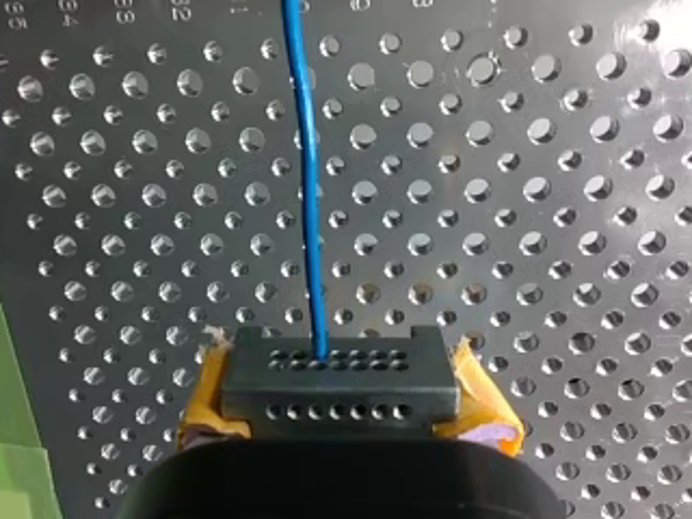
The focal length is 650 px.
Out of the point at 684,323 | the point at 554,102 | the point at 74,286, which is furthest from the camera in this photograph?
the point at 74,286

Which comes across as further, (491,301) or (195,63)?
(491,301)

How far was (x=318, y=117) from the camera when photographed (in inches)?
9.01

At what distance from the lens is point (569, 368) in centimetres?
25.5

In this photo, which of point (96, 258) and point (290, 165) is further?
point (96, 258)

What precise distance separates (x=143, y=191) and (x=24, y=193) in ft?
0.158

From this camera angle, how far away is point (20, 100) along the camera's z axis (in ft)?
0.780

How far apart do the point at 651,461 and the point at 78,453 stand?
0.250m

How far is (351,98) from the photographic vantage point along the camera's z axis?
0.225 m

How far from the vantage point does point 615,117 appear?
0.720ft

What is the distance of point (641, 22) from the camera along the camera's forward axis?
209 mm

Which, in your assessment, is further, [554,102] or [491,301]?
[491,301]

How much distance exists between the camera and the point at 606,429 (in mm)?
263

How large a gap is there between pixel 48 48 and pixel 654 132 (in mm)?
209

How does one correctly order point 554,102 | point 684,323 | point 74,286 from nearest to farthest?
point 554,102 → point 684,323 → point 74,286

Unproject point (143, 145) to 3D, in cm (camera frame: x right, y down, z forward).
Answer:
(-7.5, -4.2, 24.1)

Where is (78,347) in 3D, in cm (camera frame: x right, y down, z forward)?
(-11.4, 3.7, 27.5)

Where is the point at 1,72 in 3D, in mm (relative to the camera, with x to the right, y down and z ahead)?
(-124, -67, 235)

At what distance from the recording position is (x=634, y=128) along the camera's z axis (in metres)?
0.220

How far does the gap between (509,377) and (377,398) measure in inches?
6.34

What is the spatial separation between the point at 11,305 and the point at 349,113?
164 mm

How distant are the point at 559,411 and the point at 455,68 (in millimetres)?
141

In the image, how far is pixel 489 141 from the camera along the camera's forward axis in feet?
0.742
